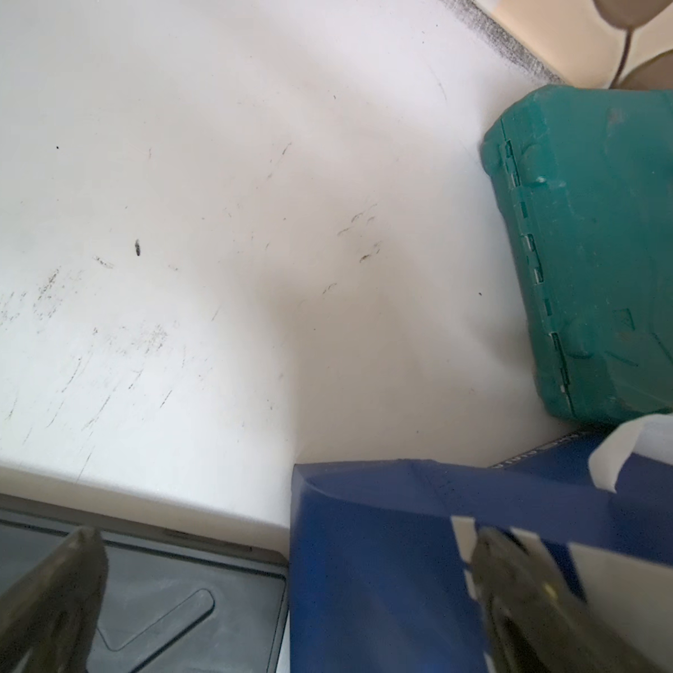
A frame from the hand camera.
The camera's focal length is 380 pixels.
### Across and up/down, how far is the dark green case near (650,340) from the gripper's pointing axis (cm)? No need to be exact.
Right: 26 cm / down: 4 cm.

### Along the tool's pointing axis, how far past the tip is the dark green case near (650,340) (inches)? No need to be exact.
7 in.

